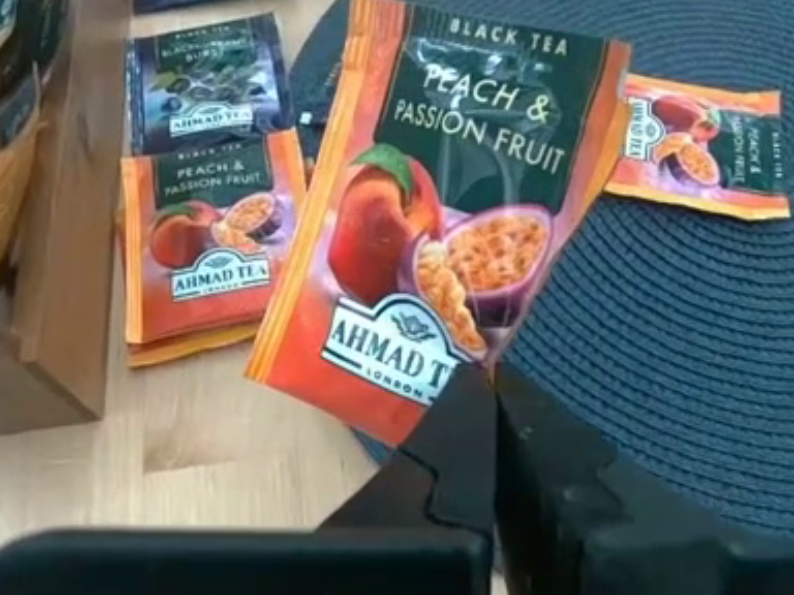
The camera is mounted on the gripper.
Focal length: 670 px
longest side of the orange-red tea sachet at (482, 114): 0.072 m
